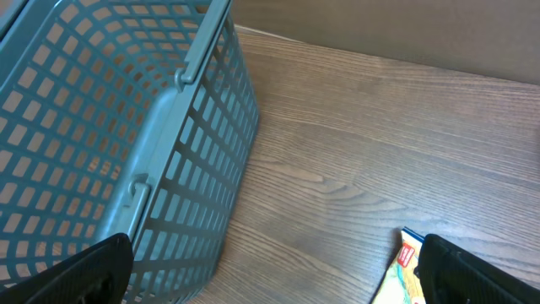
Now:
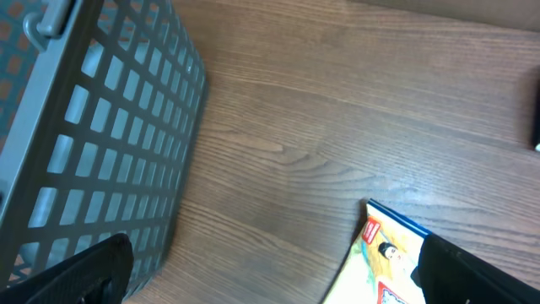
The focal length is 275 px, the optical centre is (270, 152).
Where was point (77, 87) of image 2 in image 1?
[188, 117]
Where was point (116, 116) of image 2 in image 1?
[205, 141]
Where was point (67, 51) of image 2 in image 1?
[195, 92]
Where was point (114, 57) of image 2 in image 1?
[210, 97]
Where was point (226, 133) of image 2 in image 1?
[272, 163]
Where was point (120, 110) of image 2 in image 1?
[207, 136]
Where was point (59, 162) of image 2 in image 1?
[172, 171]
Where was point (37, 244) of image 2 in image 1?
[152, 232]
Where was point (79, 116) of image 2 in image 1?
[186, 138]
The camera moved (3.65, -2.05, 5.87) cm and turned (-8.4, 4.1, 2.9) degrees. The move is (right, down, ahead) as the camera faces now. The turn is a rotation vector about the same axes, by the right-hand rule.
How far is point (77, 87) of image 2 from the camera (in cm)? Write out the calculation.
Same point in image 1: (188, 117)
Lens distortion: small
Without the rotation = (188, 117) rotated by (8.4, -4.1, -2.9) degrees = (160, 79)
Shift in x = 160 - 77 = 83 px
Pixels from centre = 160 - 270 = -110 px
Depth = (focal length * move right - pixels from centre * move ahead) / shift = (275 * 3.65 - (-110) * 5.87) / 83 = (1003.75 - (-645.7)) / 83 = 1649.45 / 83 = 19.9 cm
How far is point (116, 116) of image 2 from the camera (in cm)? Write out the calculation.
Same point in image 1: (205, 141)
Lens distortion: small
Without the rotation = (205, 141) rotated by (8.4, -4.1, -2.9) degrees = (181, 103)
Shift in x = 181 - 116 = 65 px
Pixels from centre = 181 - 270 = -89 px
Depth = (focal length * move right - pixels from centre * move ahead) / shift = (275 * 3.65 - (-89) * 5.87) / 65 = (1003.75 - (-522.43)) / 65 = 1526.18 / 65 = 23.5 cm
